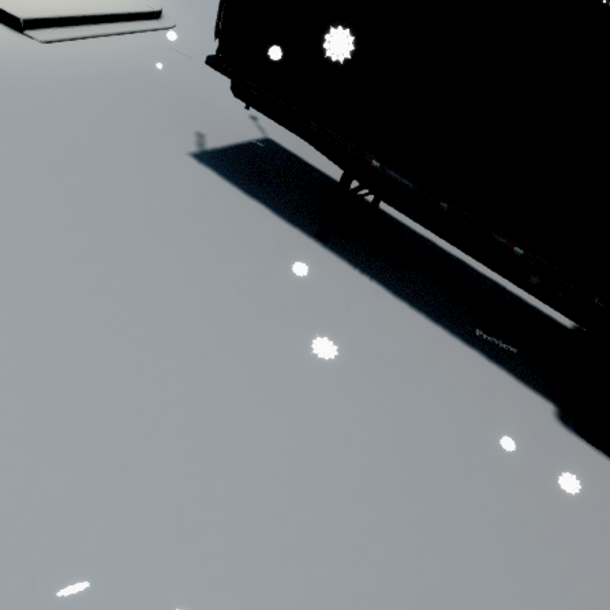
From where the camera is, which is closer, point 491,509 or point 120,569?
point 120,569

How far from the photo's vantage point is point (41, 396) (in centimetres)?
344

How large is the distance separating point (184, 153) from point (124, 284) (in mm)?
3369

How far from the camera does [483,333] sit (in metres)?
6.21

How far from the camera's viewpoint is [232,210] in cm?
636

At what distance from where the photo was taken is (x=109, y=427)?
3431 millimetres

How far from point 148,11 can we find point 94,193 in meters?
8.39

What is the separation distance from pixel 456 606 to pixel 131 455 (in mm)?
2775

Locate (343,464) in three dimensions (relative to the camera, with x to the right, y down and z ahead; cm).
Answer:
(35, 144, 388)

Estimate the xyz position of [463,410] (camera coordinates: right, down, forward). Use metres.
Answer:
(1.80, 1.20, 4.91)

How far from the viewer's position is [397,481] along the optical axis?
3935 mm

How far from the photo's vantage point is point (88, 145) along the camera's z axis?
638cm

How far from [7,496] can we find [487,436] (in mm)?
4420

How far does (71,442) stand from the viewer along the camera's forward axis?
3261mm

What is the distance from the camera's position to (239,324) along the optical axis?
15.5ft

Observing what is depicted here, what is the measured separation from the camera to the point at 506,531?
12.9 feet

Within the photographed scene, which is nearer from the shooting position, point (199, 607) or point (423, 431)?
point (199, 607)

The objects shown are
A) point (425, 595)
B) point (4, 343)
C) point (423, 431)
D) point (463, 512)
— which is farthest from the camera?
point (423, 431)

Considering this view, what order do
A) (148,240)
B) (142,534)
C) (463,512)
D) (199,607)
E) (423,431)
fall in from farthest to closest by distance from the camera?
(148,240) > (423,431) > (463,512) > (142,534) > (199,607)

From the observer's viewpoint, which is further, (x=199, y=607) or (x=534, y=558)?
(x=534, y=558)

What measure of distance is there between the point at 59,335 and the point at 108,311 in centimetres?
51

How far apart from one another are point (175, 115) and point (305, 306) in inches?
197

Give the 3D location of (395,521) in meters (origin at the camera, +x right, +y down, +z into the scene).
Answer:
(0.77, 1.85, 3.63)
